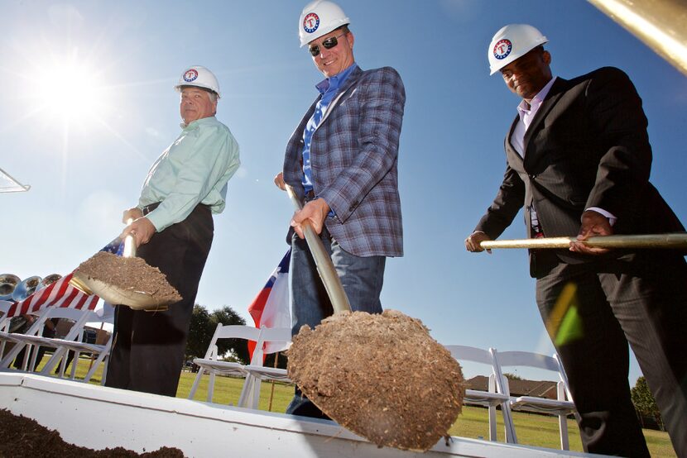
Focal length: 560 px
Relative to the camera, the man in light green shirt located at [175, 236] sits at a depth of 2526 millimeters.
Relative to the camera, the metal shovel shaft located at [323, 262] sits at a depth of 1642 millimeters.
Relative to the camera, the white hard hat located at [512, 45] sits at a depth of 2443 millimeters.
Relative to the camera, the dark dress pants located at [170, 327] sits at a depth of 2428 millimeters.
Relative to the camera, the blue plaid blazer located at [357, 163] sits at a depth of 1996 millimeters.
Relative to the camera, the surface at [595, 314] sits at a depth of 2062 millimeters.
